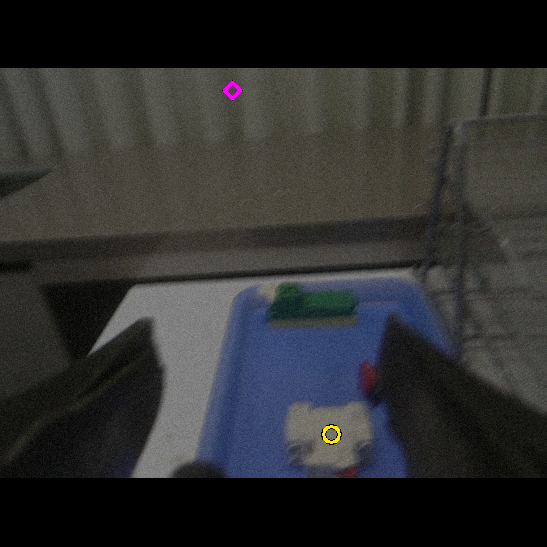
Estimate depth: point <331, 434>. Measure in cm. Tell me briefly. 37.8 cm or so.
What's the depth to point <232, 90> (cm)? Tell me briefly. Depth: 120.0 cm.
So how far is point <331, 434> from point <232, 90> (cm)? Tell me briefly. Best guess: 104.7 cm.
